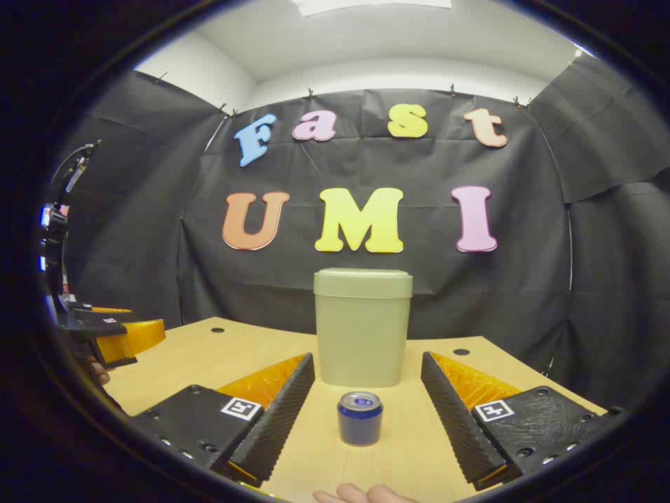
**Question:** Which is at a greater distance from the camera, the bin at pixel (361, 328) or the blue pop can at pixel (361, 418)?
**Answer:** The bin.

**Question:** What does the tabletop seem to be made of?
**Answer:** Light wood or wood laminate

**Question:** Which is at less depth: pixel (337, 283) or pixel (463, 129)?
**Answer:** Pixel (337, 283).

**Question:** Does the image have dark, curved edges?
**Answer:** Yes, from a fisheye-style lens

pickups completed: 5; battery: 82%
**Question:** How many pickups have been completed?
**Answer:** 5 pickups

**Question:** Is pixel (369, 153) more distant from the camera than 20in? (yes/no)
**Answer:** Yes.

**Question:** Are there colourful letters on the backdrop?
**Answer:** Yes

